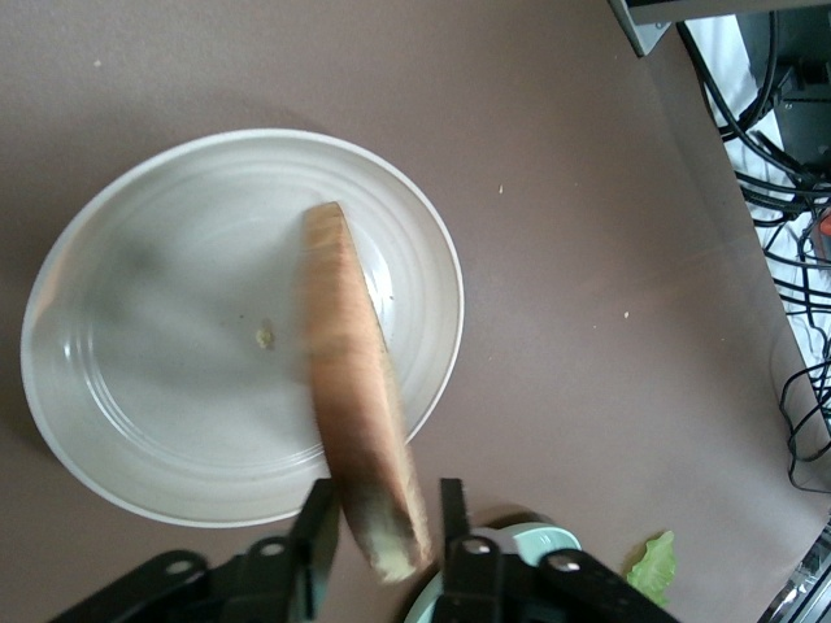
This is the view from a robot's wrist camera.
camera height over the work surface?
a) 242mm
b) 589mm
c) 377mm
a) 242mm
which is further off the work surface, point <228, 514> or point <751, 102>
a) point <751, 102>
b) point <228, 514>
b) point <228, 514>
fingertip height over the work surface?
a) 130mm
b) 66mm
a) 130mm
